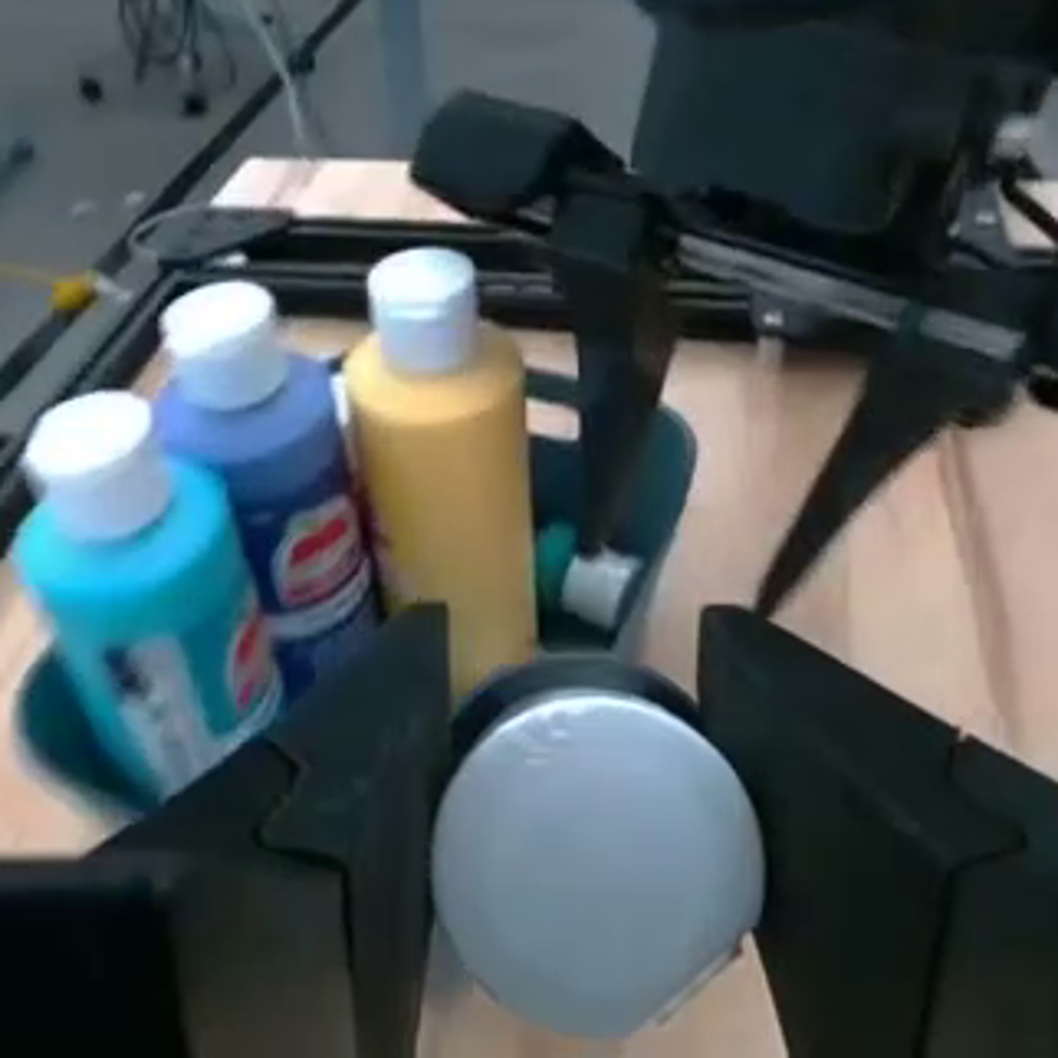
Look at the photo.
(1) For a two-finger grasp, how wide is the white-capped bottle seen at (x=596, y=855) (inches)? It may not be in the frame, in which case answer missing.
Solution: 1.0 inches.
